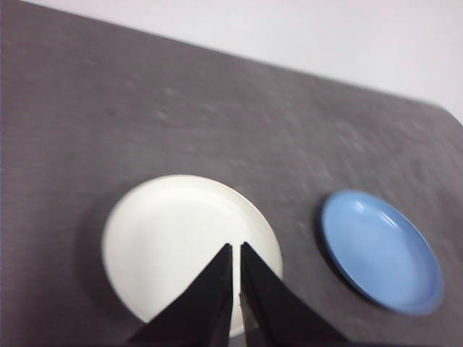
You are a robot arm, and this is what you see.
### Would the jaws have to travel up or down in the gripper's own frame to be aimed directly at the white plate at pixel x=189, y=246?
down

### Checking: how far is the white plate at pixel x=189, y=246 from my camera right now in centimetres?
around 39.0 cm

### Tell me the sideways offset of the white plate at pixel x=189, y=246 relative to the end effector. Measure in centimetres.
left by 5.7 cm

